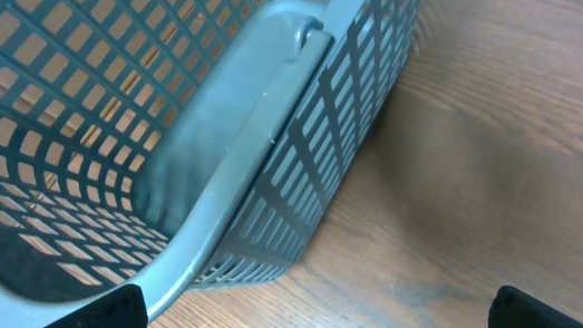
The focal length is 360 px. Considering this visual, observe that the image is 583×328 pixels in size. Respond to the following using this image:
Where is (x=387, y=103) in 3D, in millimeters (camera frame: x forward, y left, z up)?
(446, -120, 75)

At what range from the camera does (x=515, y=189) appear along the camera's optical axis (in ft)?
1.206

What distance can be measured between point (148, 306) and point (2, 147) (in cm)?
27.9

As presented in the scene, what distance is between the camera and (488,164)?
1.263 ft

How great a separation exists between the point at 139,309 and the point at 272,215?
0.436ft

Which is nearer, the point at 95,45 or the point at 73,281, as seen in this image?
the point at 73,281

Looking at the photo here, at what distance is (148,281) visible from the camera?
0.136 meters

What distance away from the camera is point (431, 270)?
35.8 cm

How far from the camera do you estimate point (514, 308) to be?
8.1 centimetres

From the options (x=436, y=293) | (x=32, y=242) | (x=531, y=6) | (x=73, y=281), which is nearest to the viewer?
(x=73, y=281)

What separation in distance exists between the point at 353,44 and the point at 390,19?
73 millimetres

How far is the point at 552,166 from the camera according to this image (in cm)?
36.7

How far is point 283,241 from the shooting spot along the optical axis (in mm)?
285

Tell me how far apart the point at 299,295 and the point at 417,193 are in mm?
170

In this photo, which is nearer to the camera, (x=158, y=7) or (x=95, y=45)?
(x=95, y=45)

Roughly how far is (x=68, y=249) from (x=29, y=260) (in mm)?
52

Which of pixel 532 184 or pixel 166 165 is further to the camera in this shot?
pixel 166 165

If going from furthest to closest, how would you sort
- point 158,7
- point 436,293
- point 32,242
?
1. point 158,7
2. point 436,293
3. point 32,242

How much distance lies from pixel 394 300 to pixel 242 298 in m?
0.163

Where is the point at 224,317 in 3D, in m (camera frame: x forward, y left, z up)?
(0.395, 0.073, -0.168)

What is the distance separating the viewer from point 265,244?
0.810 ft

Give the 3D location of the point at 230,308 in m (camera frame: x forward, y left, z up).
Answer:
(0.397, 0.067, -0.159)

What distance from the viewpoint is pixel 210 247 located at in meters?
0.138
